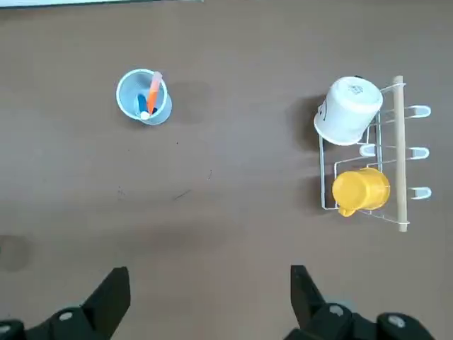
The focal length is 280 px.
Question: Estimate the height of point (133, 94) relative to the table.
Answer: Approx. 0.050 m

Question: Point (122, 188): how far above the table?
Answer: Approx. 0.000 m

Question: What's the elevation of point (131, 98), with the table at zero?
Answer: Approx. 0.054 m

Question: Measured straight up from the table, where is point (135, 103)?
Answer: Approx. 0.046 m

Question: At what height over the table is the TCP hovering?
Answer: Approx. 0.436 m

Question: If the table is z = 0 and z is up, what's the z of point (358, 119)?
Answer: Approx. 0.146 m

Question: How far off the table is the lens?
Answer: Approx. 0.589 m

